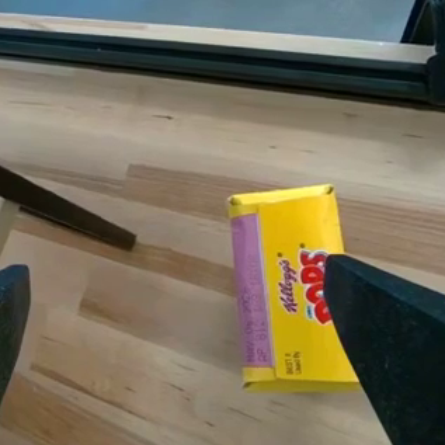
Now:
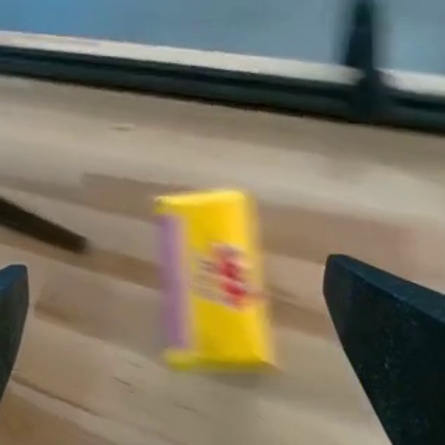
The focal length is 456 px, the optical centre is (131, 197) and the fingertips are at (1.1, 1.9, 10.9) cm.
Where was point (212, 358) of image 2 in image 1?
[293, 376]
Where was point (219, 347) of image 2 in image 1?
[301, 364]
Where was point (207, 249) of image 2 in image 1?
[287, 251]
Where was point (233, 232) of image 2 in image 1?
[316, 232]
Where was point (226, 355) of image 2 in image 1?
[310, 374]
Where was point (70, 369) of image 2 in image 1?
[117, 370]
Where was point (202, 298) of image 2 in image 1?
[282, 306]
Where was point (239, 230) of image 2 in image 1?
[323, 230]
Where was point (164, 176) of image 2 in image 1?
[219, 167]
